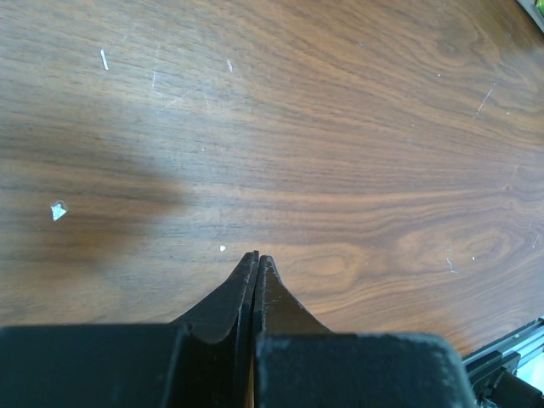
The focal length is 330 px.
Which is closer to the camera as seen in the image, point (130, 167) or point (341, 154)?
point (130, 167)

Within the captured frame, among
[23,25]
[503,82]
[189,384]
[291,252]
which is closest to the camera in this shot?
[189,384]

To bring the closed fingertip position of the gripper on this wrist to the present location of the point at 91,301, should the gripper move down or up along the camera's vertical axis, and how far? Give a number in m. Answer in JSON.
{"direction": "down", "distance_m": 0.023}

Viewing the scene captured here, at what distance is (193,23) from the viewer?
0.522 feet

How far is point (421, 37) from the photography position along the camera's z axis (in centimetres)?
25.3

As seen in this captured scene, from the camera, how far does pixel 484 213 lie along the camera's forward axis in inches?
15.78

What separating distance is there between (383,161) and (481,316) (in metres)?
0.37

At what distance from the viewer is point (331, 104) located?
221mm

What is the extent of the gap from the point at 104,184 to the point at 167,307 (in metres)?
0.08

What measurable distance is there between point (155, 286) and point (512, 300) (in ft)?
1.98

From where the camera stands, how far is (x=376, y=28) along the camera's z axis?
226mm

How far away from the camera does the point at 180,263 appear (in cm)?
18.9

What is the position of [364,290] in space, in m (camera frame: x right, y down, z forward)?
(0.078, 0.075, 0.297)

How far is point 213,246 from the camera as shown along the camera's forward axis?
0.650 ft

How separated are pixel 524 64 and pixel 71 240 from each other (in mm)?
451

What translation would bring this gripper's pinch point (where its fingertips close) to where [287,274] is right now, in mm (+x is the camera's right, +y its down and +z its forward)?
(16, 24, 91)

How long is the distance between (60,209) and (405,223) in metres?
0.27

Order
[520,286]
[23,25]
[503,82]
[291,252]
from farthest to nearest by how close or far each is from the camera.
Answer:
[520,286] > [503,82] > [291,252] > [23,25]

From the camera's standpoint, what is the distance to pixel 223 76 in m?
0.17

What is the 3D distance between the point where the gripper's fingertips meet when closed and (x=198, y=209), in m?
0.06

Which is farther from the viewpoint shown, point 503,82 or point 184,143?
point 503,82

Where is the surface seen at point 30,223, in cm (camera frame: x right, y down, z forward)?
(-10.8, 0.7, 14.3)

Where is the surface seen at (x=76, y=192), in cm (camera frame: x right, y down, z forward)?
(-9.2, -0.7, 15.0)

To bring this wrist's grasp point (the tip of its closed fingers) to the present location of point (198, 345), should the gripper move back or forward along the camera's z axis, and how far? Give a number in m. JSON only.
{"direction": "back", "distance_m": 0.108}

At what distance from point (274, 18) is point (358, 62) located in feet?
0.23

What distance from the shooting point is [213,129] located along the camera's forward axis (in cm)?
17.9

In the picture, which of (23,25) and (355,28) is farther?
(355,28)
